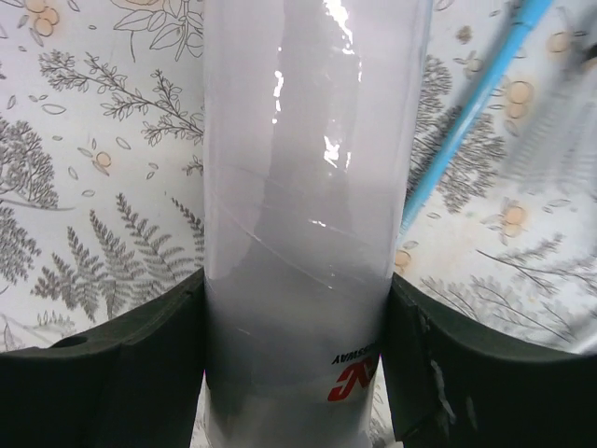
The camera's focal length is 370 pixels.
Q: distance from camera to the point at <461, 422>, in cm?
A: 6.9 centimeters
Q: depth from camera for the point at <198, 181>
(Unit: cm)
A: 18.8 centimeters
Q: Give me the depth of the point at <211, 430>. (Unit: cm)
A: 12.1 centimeters
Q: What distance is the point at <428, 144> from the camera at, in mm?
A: 176 millimeters
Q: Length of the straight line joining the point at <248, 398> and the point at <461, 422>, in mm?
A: 63 millimeters
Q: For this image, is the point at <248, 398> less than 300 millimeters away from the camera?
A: yep
